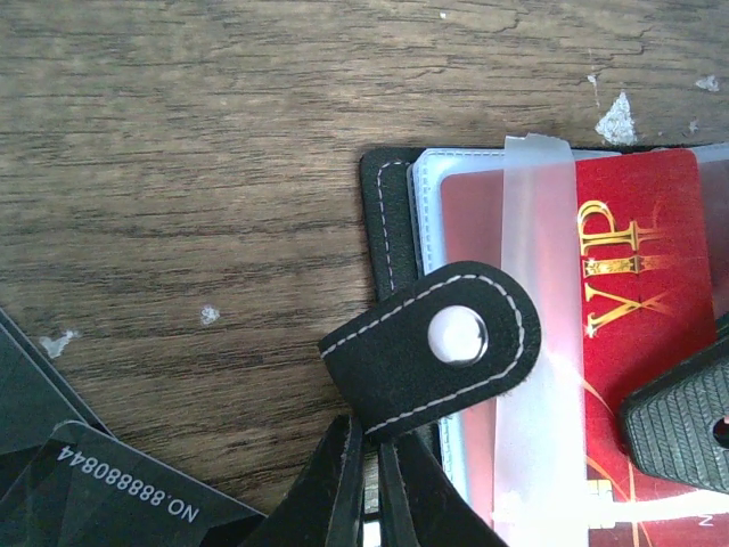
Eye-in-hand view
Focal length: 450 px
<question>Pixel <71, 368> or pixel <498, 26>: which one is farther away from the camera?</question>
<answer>Pixel <498, 26>.</answer>
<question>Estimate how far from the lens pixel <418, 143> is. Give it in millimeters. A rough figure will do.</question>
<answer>~107 millimeters.</answer>
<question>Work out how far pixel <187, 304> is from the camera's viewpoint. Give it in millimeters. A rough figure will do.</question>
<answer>~89 millimeters.</answer>
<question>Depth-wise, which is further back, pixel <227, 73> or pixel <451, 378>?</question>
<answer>Pixel <227, 73>.</answer>
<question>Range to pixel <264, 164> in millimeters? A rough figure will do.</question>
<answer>~95 millimeters.</answer>
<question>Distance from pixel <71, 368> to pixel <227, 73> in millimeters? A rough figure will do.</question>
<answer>~66 millimeters.</answer>
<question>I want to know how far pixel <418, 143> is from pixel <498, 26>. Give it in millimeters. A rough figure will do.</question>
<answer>~41 millimeters.</answer>
